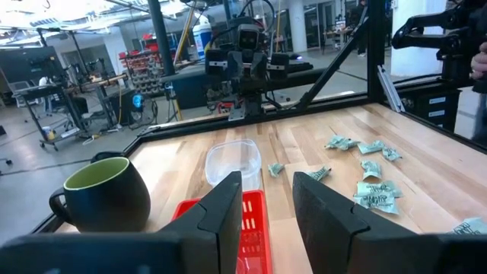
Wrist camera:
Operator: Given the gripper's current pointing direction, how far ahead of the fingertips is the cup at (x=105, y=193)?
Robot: Around 166 mm forward.
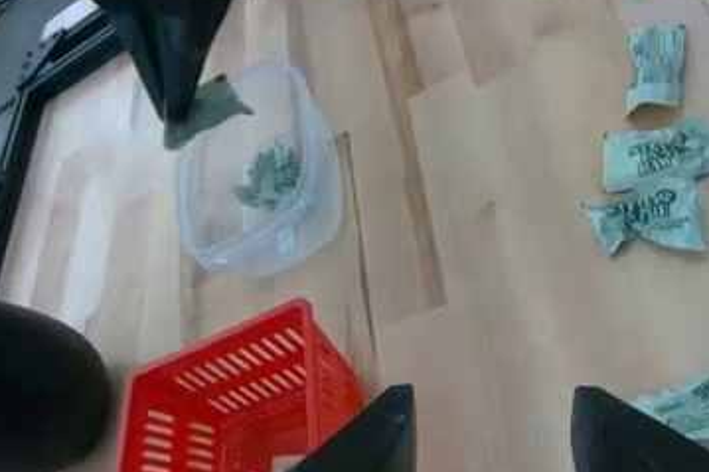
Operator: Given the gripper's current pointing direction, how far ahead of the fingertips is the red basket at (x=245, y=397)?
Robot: Around 200 mm forward.
